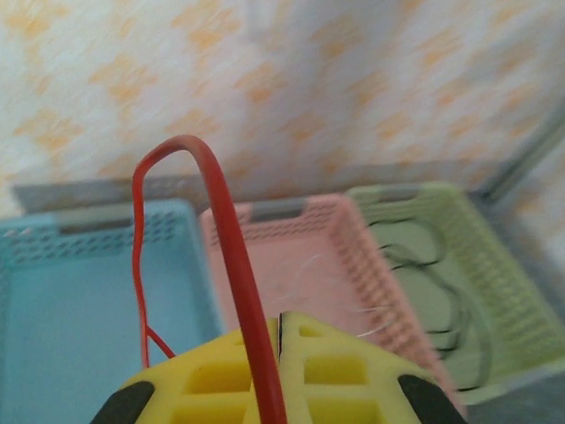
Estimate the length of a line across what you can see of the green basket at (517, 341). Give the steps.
True size: about 29.1 cm
Edges: (415, 185), (526, 383)
Apparent size = sqrt((526 - 415)^2 + (383 - 185)^2) = 227 px
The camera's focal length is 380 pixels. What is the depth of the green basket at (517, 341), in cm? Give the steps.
Distance = focal length * true size / apparent size = 380 * 29.1 / 227 = 48.7 cm
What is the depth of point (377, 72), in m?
0.466
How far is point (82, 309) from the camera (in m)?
0.425
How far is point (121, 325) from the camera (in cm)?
42.5
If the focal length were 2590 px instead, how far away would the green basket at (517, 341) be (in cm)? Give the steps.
Distance = focal length * true size / apparent size = 2590 * 29.1 / 227 = 332.0 cm
